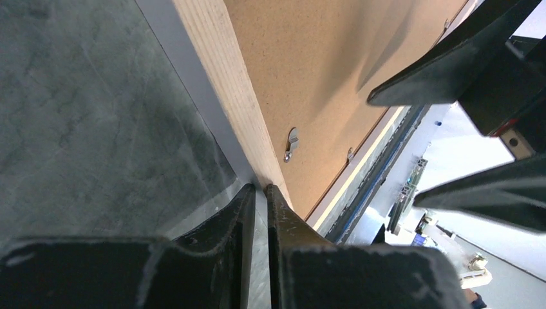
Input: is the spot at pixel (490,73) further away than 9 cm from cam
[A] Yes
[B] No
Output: A
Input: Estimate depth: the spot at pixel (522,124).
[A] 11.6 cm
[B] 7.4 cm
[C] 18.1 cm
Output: C
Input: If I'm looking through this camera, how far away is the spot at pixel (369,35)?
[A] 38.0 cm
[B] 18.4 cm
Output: B
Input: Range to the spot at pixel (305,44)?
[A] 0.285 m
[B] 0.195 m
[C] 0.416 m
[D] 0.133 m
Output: D
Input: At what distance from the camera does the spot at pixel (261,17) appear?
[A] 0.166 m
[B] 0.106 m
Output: B
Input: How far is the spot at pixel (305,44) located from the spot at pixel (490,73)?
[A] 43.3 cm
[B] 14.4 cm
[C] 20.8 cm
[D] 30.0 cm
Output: B
